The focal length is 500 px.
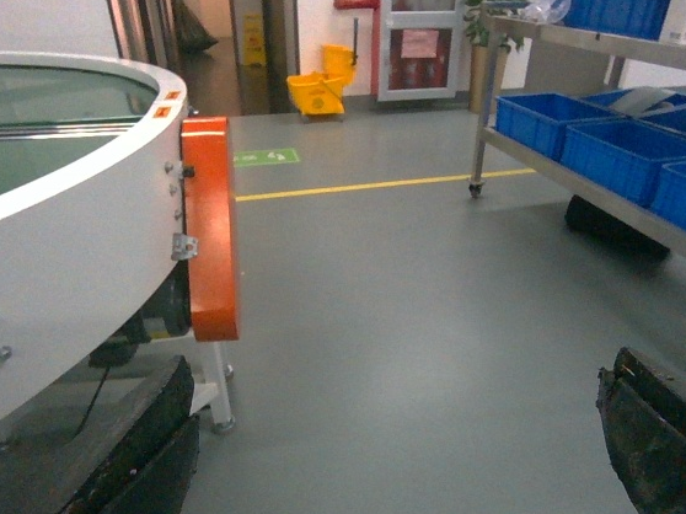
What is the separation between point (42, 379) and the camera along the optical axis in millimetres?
641

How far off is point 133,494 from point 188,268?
2.960 ft

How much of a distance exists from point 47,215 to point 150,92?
74.4cm

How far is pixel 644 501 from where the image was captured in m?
0.10

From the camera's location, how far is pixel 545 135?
2033 millimetres

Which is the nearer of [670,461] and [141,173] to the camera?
[670,461]

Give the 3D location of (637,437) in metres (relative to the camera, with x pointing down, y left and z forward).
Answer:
(0.033, -0.054, 0.089)

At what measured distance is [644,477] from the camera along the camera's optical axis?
0.09 metres

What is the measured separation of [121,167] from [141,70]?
74.5cm

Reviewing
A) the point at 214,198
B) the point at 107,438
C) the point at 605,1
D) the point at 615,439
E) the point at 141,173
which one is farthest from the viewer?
the point at 605,1

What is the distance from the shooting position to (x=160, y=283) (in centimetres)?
86.4

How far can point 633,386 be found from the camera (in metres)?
0.09

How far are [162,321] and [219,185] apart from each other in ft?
0.92

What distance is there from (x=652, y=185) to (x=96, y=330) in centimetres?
164.9

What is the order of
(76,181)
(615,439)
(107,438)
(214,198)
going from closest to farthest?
(107,438) → (615,439) → (76,181) → (214,198)

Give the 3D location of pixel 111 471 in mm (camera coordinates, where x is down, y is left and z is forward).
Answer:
(32, 34, 75)

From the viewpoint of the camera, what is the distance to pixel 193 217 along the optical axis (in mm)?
941

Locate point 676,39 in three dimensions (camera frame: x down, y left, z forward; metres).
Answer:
(-0.673, -1.031, 1.505)

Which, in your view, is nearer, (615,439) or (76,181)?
(615,439)

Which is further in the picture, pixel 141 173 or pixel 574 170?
pixel 574 170

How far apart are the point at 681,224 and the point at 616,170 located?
0.30m

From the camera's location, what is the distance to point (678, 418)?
0.264ft

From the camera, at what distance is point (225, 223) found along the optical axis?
3.121 feet
